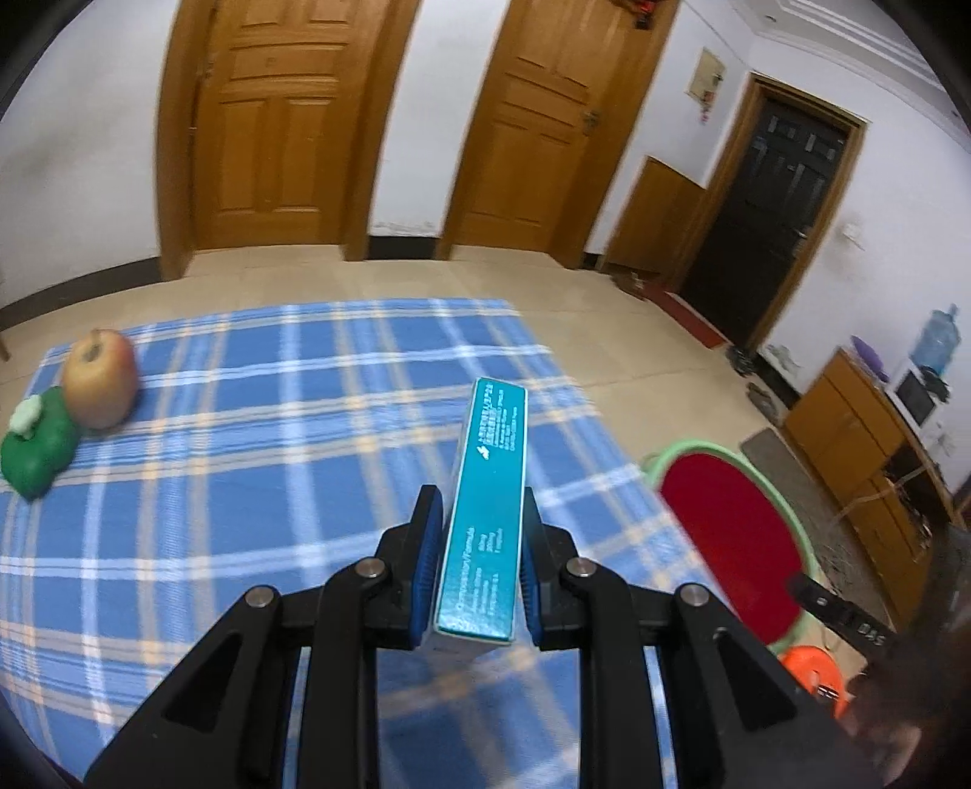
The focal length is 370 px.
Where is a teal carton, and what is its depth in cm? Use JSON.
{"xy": [488, 485], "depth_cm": 10.3}
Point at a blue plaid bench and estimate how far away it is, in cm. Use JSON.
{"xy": [242, 425], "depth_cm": 21.2}
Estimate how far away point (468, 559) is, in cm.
8.5
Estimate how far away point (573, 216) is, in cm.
207.0
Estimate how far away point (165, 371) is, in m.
0.219
